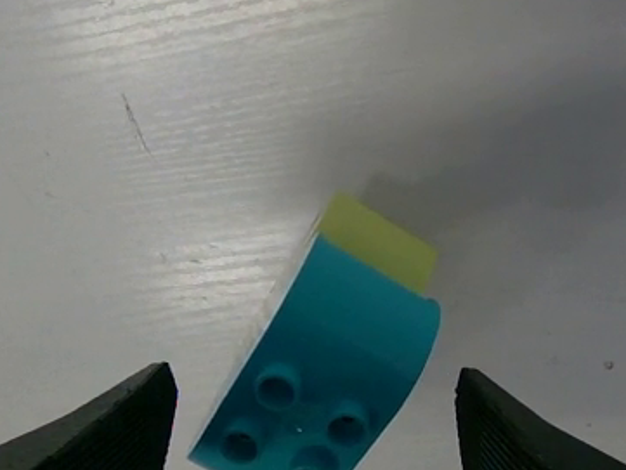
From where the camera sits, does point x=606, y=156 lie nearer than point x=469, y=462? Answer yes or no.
no

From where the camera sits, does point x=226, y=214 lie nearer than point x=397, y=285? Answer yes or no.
no

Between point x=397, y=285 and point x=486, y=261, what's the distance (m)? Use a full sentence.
Point x=397, y=285 and point x=486, y=261 sit about 0.063m from each other.

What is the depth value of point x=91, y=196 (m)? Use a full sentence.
Looking through the camera, point x=91, y=196 is about 0.217m away.

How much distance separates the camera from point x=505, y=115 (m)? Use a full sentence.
In this image, the depth of point x=505, y=115 is roughly 0.189m.

